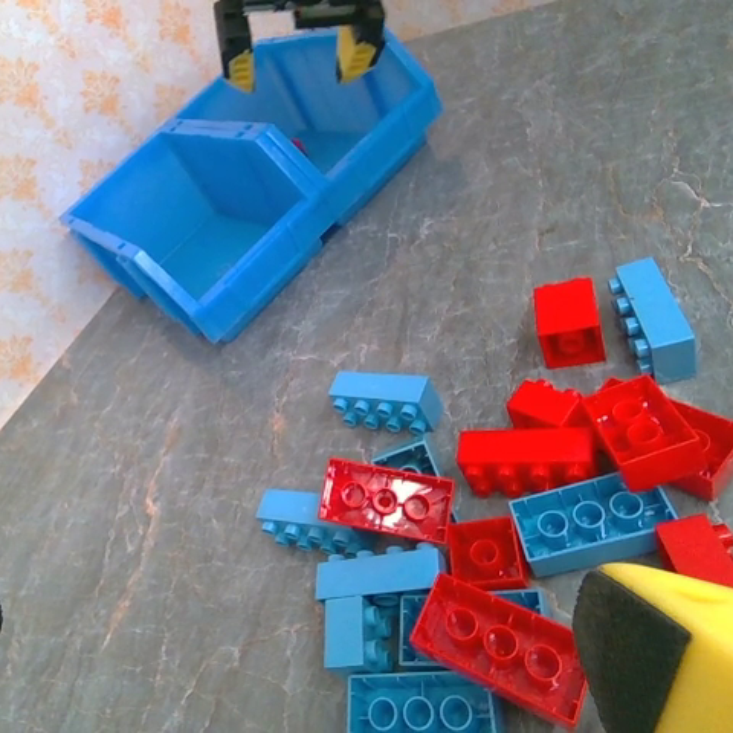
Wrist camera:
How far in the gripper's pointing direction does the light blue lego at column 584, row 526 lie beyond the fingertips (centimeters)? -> 14.2
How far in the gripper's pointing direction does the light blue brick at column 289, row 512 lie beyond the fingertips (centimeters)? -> 20.2
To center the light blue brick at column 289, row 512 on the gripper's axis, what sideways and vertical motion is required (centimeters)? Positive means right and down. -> (0.1, 15.0)
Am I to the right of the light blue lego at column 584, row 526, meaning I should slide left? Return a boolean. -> false
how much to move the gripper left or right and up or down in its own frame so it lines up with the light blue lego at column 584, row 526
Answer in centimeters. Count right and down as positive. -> (13.3, 10.8)
